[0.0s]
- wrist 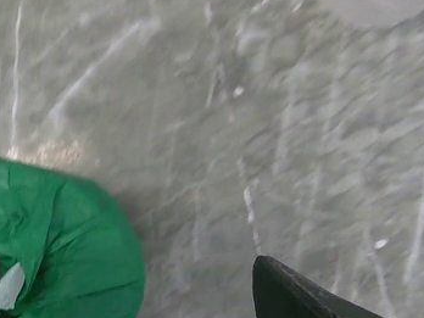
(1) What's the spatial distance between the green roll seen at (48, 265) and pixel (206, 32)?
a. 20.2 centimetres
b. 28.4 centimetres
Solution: a.
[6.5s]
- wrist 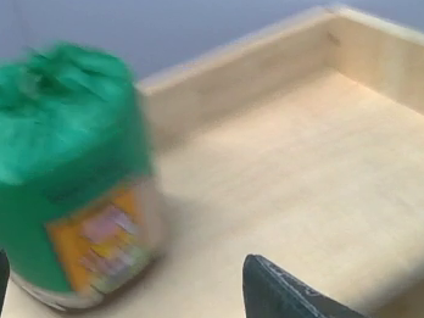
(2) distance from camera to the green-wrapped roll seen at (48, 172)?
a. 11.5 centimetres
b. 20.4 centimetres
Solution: b.
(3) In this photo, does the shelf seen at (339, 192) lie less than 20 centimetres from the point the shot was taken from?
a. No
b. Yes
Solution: a.
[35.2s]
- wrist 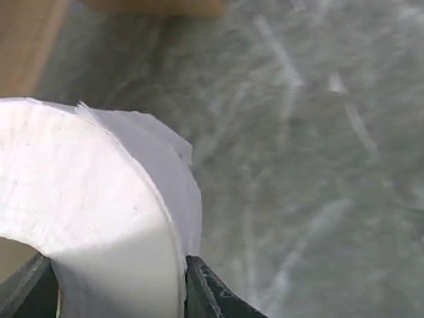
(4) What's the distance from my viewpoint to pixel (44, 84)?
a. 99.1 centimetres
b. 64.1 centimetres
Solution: b.
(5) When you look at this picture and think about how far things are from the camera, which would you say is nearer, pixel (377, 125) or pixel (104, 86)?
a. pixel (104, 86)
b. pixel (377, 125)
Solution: b.
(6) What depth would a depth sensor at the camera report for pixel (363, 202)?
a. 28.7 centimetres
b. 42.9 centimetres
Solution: b.
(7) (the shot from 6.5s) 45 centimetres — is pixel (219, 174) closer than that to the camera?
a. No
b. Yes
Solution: b.
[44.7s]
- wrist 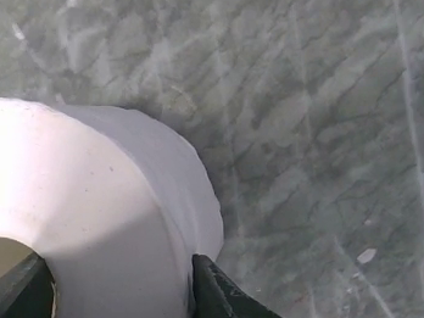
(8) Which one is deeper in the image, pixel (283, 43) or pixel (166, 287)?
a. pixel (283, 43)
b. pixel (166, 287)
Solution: a.
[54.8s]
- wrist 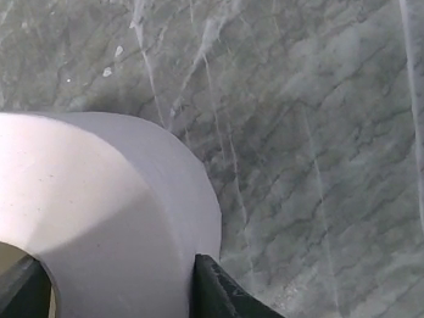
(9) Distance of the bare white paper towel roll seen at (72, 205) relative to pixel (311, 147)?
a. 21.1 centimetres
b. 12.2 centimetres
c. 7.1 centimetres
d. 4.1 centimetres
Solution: b.
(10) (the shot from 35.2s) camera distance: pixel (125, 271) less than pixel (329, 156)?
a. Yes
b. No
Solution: a.
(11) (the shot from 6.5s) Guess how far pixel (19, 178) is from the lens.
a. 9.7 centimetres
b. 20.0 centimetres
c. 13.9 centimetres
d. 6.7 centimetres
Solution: b.
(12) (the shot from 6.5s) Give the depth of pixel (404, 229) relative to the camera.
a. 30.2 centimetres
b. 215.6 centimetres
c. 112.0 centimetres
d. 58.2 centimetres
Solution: a.
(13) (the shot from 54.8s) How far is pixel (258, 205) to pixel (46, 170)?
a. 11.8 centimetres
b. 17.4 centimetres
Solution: a.
